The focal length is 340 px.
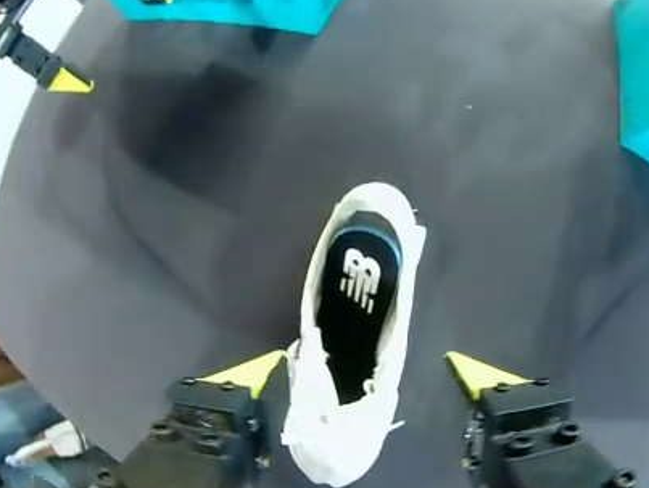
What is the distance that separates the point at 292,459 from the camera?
0.329 metres

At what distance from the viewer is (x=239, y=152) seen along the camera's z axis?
1.184 ft

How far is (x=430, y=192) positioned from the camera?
328 mm

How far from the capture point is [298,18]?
33.8 cm

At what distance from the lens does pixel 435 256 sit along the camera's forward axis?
12.72 inches

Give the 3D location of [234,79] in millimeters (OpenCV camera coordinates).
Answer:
(-115, -198, 370)

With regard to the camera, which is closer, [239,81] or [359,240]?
[359,240]

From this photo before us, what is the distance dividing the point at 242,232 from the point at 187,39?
0.977 ft

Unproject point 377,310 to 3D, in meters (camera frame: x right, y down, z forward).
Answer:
(0.043, 0.054, 0.273)

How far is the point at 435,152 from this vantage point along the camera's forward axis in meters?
0.330

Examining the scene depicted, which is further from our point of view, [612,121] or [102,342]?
[102,342]

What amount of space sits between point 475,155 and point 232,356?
338mm

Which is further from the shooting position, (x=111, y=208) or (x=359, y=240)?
(x=111, y=208)

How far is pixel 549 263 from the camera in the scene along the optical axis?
0.304 m

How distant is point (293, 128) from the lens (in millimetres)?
354

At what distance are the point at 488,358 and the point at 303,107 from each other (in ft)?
1.102

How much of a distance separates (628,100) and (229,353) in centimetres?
58.3

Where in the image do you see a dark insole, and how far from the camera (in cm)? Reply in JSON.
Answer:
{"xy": [358, 293], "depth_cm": 27.3}
